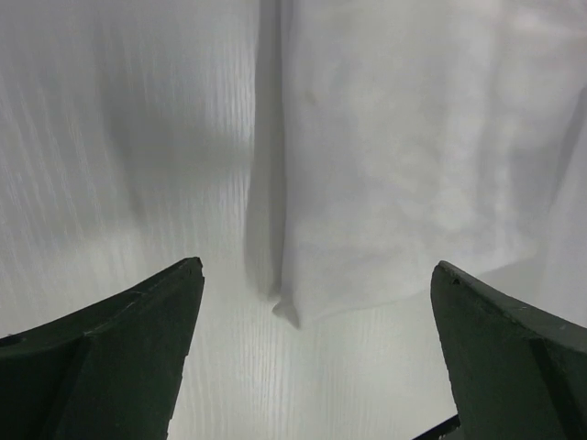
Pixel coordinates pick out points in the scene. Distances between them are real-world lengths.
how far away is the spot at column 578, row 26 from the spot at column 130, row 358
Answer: Roughly 32.0 centimetres.
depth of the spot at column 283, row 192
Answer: I'd say 19.8 centimetres.
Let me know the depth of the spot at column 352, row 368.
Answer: It's roughly 27.8 centimetres from the lens.
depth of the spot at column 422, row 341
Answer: Maybe 30.6 centimetres.
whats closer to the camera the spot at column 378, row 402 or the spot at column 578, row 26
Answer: It looks like the spot at column 578, row 26 is nearer.
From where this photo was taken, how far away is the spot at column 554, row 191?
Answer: The depth is 31.4 centimetres.
